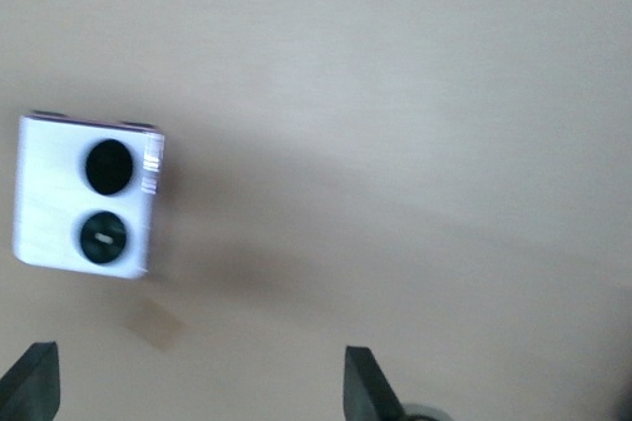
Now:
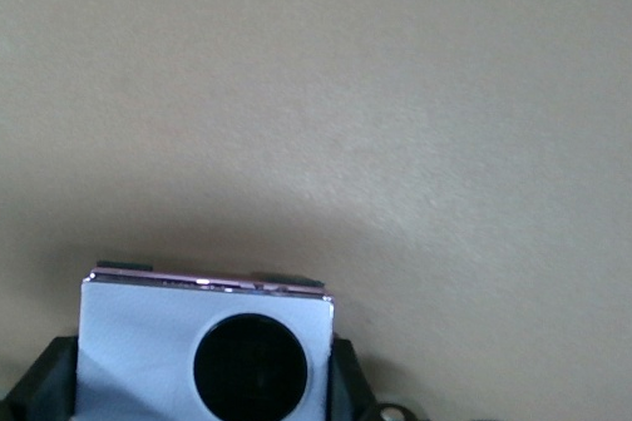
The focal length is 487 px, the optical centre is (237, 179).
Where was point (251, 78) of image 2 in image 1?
out of view
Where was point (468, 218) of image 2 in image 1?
[241, 84]
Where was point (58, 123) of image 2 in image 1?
[2, 24]
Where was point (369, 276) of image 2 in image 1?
[184, 117]
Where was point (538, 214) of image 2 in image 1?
[280, 82]
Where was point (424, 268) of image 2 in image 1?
[215, 113]
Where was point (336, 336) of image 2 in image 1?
[165, 150]
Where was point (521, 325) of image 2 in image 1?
[267, 145]
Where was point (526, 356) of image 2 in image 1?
[269, 162]
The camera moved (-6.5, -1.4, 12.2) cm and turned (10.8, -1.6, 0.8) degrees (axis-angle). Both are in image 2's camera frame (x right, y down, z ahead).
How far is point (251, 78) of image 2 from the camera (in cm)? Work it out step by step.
In image 1: out of view, so can't triangulate
Estimated depth ≈ 16.3 cm
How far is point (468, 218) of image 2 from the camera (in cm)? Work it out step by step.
In image 1: (241, 84)
Lens distortion: small
Corrected for the turn = (241, 84) rotated by (-10.8, 1.6, -0.8) degrees = (254, 177)
Parallax in x = 254 - 468 = -214 px
Pixels from centre = 254 - 237 = 17 px
Depth = (focal length · move right - pixels from centre · move ahead) / parallax = (487 · (-6.5) - 17 · 12.2) / (-214) = (-3165.5 - 207.4) / (-214) = -3372.9 / (-214) = 15.8 cm
